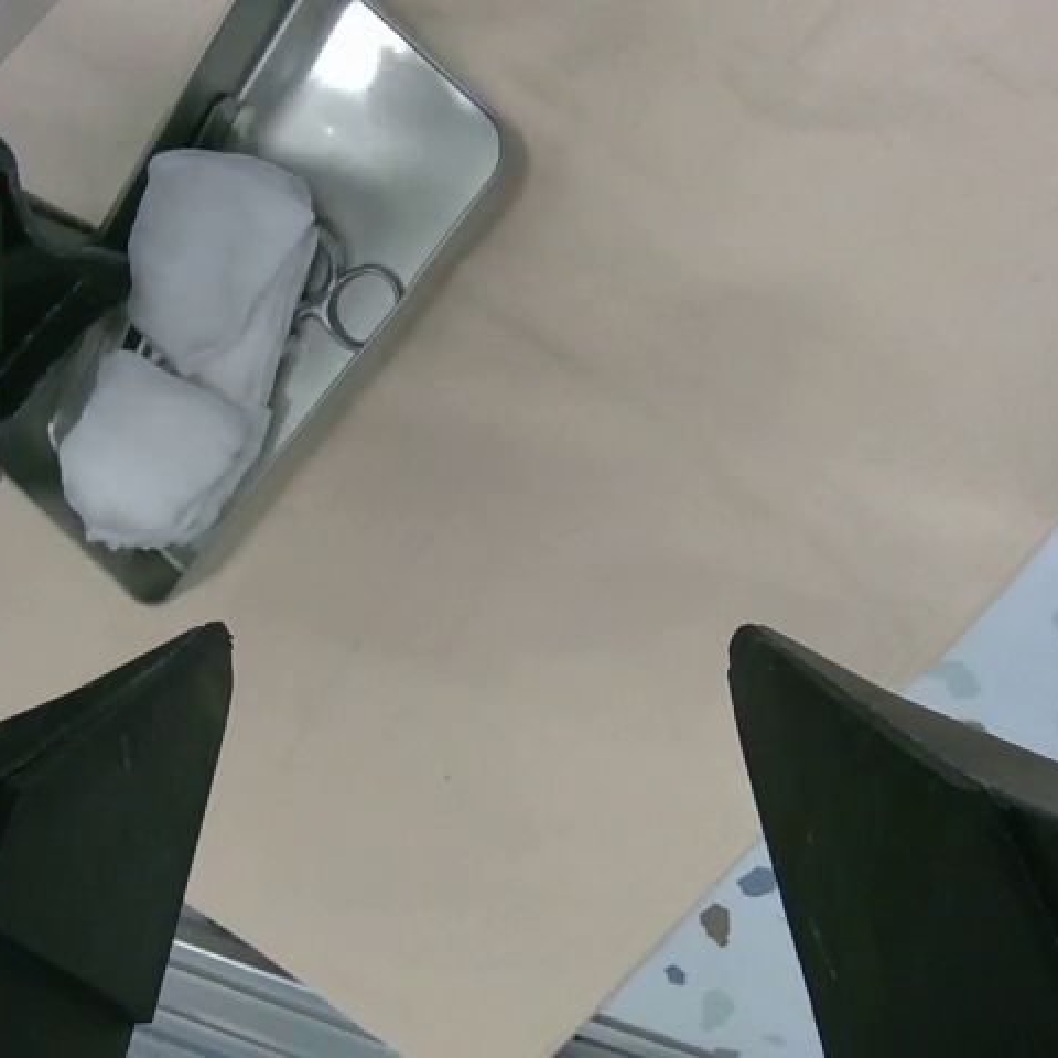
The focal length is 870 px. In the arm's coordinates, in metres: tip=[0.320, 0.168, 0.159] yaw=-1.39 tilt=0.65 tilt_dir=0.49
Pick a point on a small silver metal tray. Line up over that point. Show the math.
Small silver metal tray: at (316, 87)
Spot straight below the gripper: (582, 484)
Error right in the image ≈ -0.084 m
Error up in the image ≈ 0.122 m
Image right, in the arm's axes = (cos(yaw), sin(yaw)) = (cos(-1.39), sin(-1.39)) = (0.180, -0.984)
Image up, in the arm's axes = (-sin(yaw), cos(yaw)) = (0.984, 0.180)
Move = error right × image right + error up × image up = -0.084 × (0.180, -0.984) + 0.122 × (0.984, 0.180) = (0.105, 0.105) m
Target = tip + move = (0.320, 0.168) + (0.105, 0.105) = (0.425, 0.273) m
Length of the move = √(0.105² + 0.105²) = 0.148 m
Lined up to begin with (within 0.02 m)? 0.148 ≥ 0.02, so no
